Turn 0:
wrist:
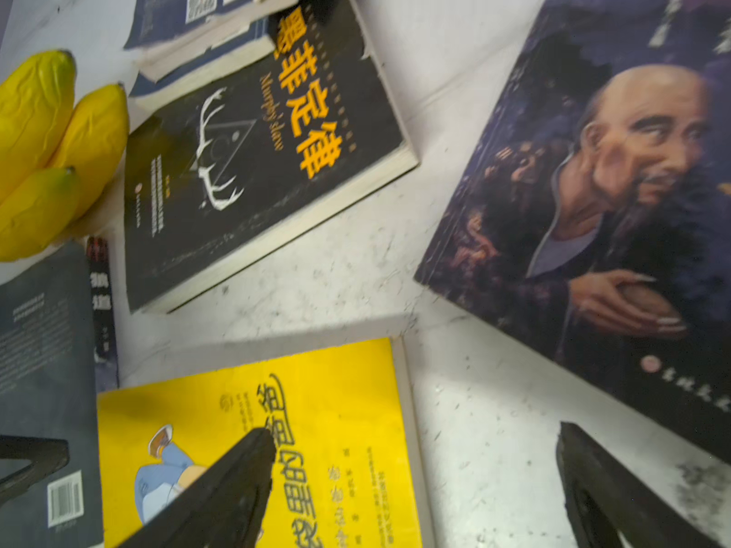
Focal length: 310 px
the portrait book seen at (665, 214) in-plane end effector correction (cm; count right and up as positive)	[+9, +5]
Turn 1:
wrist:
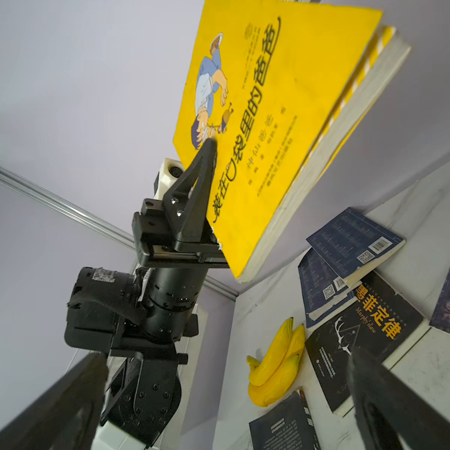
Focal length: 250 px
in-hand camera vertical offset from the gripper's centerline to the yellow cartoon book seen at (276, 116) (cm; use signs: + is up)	+7
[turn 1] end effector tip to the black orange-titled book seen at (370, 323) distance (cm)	45
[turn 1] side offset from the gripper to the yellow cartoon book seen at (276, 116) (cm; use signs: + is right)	+3
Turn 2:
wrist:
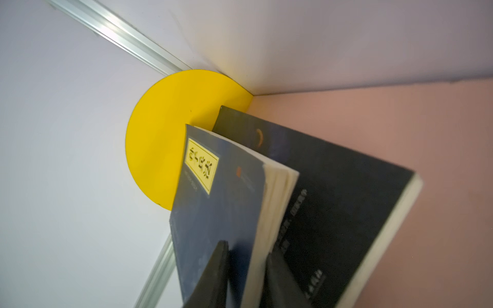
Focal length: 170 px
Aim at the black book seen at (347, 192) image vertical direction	up
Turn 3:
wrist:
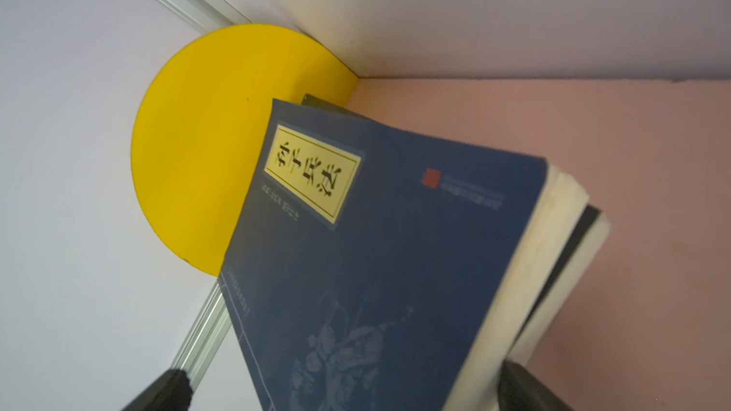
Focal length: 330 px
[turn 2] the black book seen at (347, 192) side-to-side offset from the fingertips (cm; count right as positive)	+5
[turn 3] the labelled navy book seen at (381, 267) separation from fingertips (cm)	4
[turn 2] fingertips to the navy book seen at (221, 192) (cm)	3
